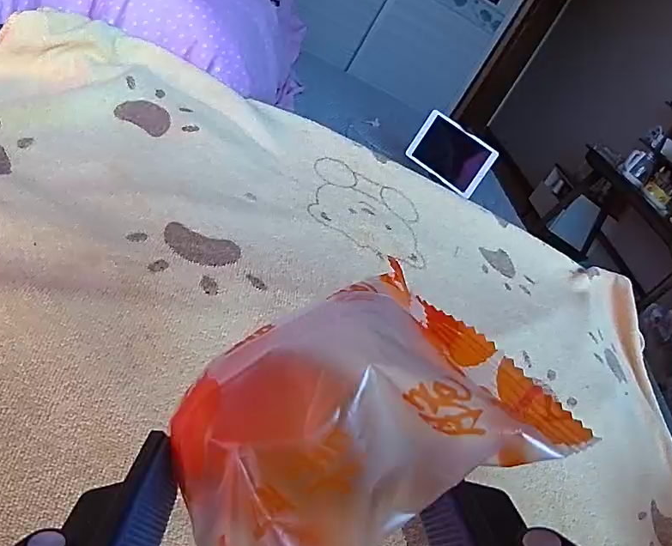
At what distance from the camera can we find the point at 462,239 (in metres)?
0.459

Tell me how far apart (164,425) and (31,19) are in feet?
1.043

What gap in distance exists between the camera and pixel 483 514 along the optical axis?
81 mm

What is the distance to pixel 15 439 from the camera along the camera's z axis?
0.154 meters

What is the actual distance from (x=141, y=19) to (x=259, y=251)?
723 millimetres

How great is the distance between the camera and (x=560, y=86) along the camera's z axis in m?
4.404

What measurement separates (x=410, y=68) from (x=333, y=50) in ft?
1.845

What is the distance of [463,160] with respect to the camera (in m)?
1.484

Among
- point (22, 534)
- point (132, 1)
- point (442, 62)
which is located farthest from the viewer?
point (442, 62)

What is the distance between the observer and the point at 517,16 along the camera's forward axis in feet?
10.962

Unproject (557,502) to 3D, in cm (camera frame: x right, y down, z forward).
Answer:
(13.4, 13.3, 27.3)

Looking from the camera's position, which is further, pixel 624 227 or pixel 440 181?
pixel 624 227

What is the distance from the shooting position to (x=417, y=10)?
11.014ft

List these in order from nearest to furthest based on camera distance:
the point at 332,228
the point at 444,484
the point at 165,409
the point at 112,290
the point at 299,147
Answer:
the point at 444,484
the point at 165,409
the point at 112,290
the point at 332,228
the point at 299,147

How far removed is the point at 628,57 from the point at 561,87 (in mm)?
867

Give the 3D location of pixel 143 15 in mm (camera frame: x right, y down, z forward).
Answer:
(-325, -455, 802)

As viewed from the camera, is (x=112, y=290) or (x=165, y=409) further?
(x=112, y=290)

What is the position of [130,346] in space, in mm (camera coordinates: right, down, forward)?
(-85, 30, 206)

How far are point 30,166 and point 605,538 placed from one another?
16.24 inches

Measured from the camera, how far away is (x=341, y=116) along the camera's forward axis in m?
1.810

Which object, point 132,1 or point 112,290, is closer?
point 112,290

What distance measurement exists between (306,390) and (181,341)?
5.63 inches

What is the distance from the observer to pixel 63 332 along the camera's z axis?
193 mm
